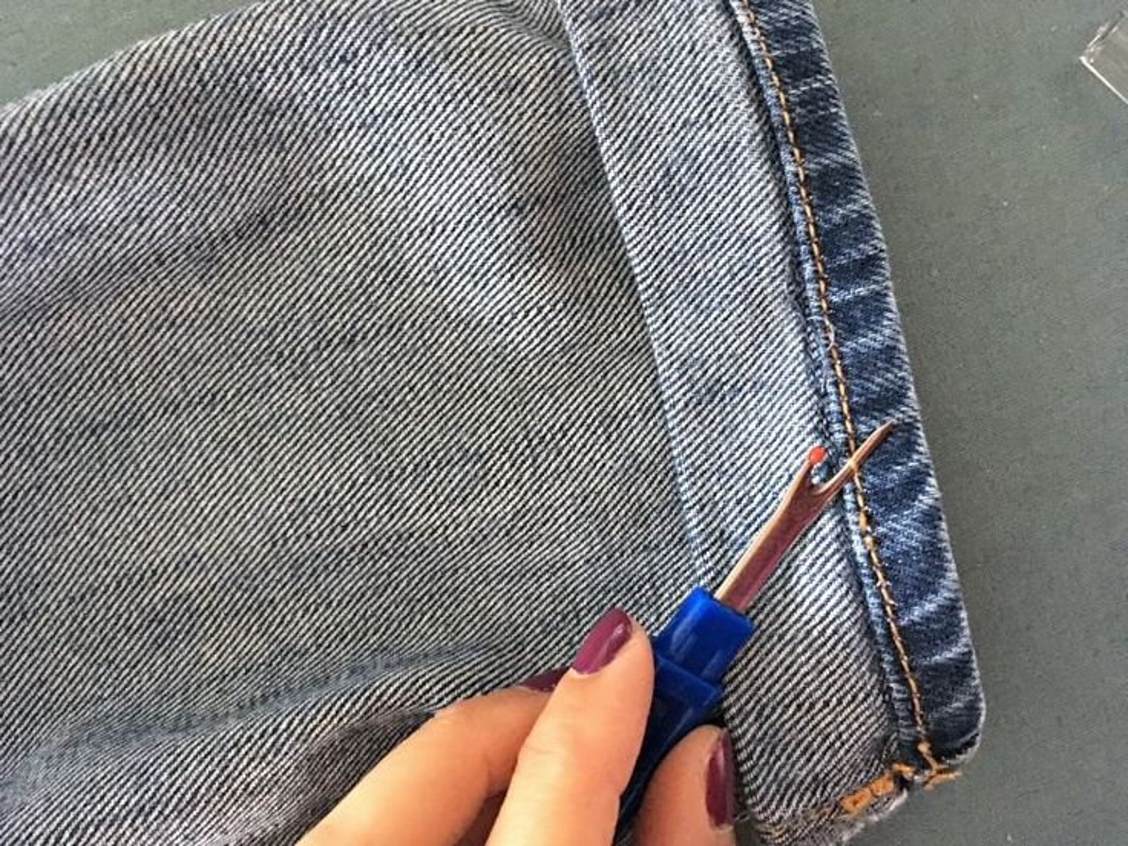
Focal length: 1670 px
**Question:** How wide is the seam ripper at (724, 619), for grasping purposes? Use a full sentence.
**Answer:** A grasp on the seam ripper at (724, 619) requires a jaw opening of about 1.1 cm.

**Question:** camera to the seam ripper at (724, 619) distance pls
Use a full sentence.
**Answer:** From the lens, the seam ripper at (724, 619) is about 23.7 cm away.

